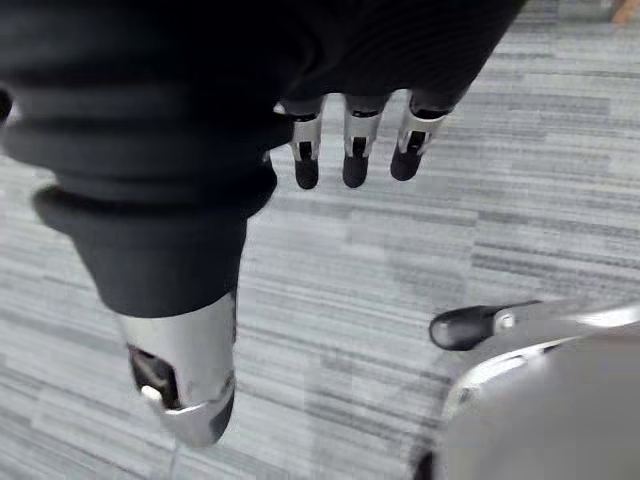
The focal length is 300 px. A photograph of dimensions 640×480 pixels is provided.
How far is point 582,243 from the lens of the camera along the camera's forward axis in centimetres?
49.7

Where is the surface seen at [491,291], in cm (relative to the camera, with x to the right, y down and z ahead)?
(30.7, 6.9, 51.7)

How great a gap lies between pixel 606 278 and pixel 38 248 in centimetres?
121.7

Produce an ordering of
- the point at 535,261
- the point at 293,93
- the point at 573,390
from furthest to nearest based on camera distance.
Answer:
the point at 535,261 → the point at 573,390 → the point at 293,93

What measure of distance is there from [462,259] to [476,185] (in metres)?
0.14

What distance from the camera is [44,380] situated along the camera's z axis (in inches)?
26.73

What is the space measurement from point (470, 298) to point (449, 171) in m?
0.24

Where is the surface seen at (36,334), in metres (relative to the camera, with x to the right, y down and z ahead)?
(-0.658, 0.198, 0.711)

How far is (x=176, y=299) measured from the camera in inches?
2.39

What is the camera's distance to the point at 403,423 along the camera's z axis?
509 millimetres

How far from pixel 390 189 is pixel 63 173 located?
59.0cm

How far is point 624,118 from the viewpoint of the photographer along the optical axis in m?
0.52

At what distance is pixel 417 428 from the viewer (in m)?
0.50

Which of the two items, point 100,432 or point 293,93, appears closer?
point 293,93

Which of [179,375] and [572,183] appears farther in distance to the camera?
[572,183]

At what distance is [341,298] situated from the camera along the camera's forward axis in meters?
0.57

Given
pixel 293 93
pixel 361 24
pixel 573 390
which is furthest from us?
pixel 573 390

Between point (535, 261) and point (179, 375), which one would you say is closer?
point (179, 375)

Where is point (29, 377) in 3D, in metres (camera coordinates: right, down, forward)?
(-0.658, 0.294, 0.689)

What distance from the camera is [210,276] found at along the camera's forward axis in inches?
2.46

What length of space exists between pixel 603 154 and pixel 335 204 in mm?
474

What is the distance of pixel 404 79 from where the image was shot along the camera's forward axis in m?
0.09

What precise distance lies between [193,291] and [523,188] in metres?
0.63
